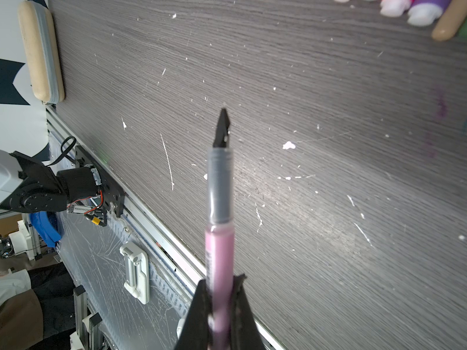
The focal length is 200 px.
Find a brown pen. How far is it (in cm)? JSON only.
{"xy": [451, 22], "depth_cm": 10.6}
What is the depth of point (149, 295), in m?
0.386
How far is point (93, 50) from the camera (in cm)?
34.5
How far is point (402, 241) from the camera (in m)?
0.143
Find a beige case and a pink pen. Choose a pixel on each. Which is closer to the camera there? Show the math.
Beige case: at (39, 41), depth ≈ 39.8 cm
Pink pen: at (220, 229), depth ≈ 7.4 cm
Comparison: 7.4 < 39.8
Closer: pink pen
